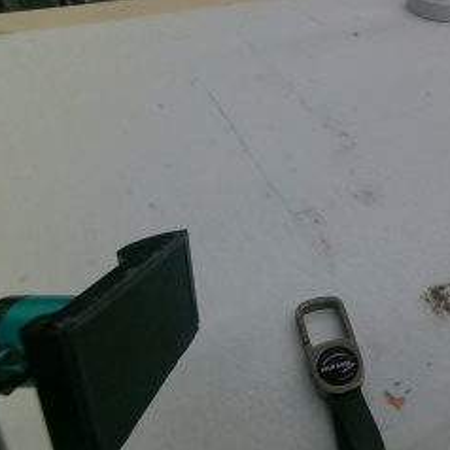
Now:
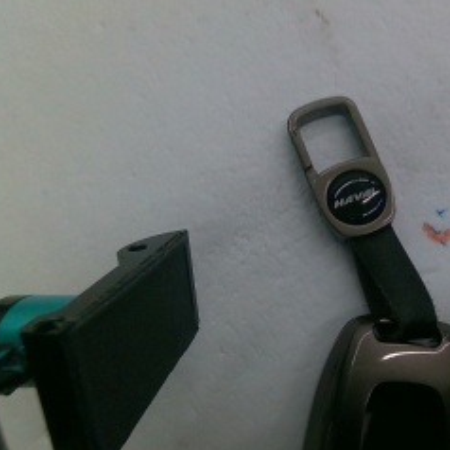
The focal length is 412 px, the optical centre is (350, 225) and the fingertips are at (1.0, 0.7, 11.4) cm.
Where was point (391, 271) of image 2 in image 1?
[357, 422]
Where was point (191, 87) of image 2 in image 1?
[234, 280]
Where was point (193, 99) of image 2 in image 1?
[234, 288]
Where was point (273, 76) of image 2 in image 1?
[289, 278]
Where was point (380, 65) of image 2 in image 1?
[362, 277]
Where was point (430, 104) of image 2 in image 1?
[393, 307]
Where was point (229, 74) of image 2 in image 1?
[260, 274]
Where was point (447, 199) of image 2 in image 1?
[402, 374]
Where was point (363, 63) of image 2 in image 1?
[351, 275]
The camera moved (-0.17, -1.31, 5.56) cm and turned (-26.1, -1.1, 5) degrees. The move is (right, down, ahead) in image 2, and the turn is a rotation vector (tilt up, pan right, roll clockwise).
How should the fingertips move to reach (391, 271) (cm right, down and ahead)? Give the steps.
In image 1: (357, 422)
Lens distortion: small
Corrected for the turn = (357, 422) rotated by (26.1, 1.1, -5) degrees = (372, 220)
Parallax in y = 220 - 271 = -51 px
Pixels from centre = 220 - 225 = -5 px
Depth = (focal length * move down - pixels from centre * move ahead) / parallax = (412 * (-1.31) - (-5) * 5.56) / (-51) = (-539.72 - (-27.8)) / (-51) = -511.92 / (-51) = 10.0 cm
Right of the camera = (x - centre x) * depth / focal length = (391 - 350) * 10.0 / 412 = 1.0 cm
Down from the camera = (y - centre y) * depth / focal length = (271 - 225) * 10.0 / 412 = 1.1 cm
From the fingertips = (right, down, depth) - fingertips = (1.0, 1.1, 10.0) - (1.0, 0.7, 11.4) = (0.0, 0.4, -1.4) cm
Is that point where the fingertips would close? yes
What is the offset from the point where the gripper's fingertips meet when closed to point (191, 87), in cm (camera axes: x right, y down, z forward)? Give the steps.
In image 1: (234, 280)
Lens distortion: small
Corrected for the turn = (234, 280) rotated by (26.1, 1.1, -5) degrees = (235, 98)
Parallax in x = 235 - 191 = 44 px
Pixels from centre = 235 - 350 = -115 px
Depth = (focal length * move right - pixels from centre * move ahead) / parallax = (412 * (-0.17) - (-115) * 5.56) / 44 = (-70.04 - (-639.4)) / 44 = 569.36 / 44 = 12.9 cm
Right of the camera = (x - centre x) * depth / focal length = (191 - 350) * 12.9 / 412 = -5.0 cm
Down from the camera = (y - centre y) * depth / focal length = (87 - 225) * 12.9 / 412 = -4.3 cm
From the fingertips = (right, down, depth) - fingertips = (-5.0, -4.3, 12.9) - (1.0, 0.7, 11.4) = (-6.0, -5.0, 1.5) cm
Is that point where the fingertips would close? no
